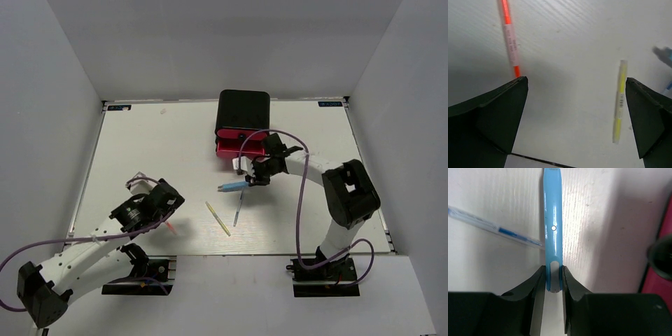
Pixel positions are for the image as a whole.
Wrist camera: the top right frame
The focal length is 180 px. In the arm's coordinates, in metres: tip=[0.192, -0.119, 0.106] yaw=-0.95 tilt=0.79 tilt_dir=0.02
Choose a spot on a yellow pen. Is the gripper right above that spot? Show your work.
Yellow pen: pixel (620, 97)
Spot straight below the gripper: (542, 58)
Error right in the picture ≈ 0.126 m
Error up in the picture ≈ -0.082 m
Picture right, in the arm's axes = (cos(yaw), sin(yaw)) = (cos(-0.95), sin(-0.95)) = (0.582, -0.813)
Picture up, in the arm's axes = (-sin(yaw), cos(yaw)) = (0.813, 0.582)
Move = error right × picture right + error up × picture up = 0.126 × (0.582, -0.813) + (-0.082) × (0.813, 0.582) = (0.007, -0.150) m
Goal = tip + move = (0.192, -0.119) + (0.007, -0.150) = (0.199, -0.269) m
Distance to move = √(0.007² + (-0.150)²) = 0.150 m
Lined up (within 0.02 m)? 0.150 ≥ 0.02, so no
